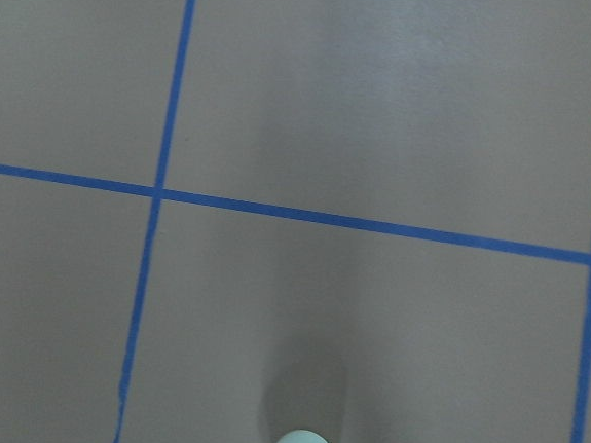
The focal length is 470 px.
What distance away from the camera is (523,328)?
0.42 metres

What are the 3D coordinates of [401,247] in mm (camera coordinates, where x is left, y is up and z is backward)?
(-97, -24, -434)

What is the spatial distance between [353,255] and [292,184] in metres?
0.09

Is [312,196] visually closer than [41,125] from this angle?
Yes

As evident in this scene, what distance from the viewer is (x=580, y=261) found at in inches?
16.31

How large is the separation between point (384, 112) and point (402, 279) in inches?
6.14

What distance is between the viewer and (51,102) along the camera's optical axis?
1.607ft

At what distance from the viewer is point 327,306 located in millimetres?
438

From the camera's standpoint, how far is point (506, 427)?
16.18 inches

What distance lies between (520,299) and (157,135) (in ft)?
1.23

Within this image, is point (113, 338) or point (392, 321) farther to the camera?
point (113, 338)

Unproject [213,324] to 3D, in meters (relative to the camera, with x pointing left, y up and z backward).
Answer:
(0.078, -0.098, -0.450)

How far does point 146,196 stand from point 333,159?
7.39 inches

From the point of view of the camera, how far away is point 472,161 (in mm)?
432

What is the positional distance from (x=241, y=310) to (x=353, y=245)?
12.2 cm

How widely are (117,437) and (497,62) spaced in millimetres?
503

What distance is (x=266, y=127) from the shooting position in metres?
0.46

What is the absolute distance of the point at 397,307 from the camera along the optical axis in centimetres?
43.1

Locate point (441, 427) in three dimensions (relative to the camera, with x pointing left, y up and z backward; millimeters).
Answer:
(-128, -181, -418)

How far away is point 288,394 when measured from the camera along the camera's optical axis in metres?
0.44
